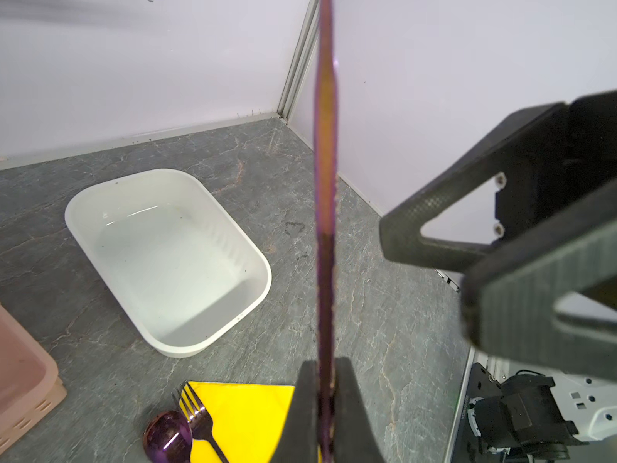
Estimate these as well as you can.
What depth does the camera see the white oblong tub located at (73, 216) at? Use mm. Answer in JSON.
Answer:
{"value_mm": 318}
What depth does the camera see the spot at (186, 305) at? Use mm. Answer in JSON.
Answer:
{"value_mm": 364}
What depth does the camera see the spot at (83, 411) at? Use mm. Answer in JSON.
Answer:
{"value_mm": 275}
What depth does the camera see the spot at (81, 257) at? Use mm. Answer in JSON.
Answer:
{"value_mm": 353}
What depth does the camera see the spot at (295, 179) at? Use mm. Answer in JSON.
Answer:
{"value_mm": 614}
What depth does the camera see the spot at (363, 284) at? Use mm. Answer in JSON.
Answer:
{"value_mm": 510}
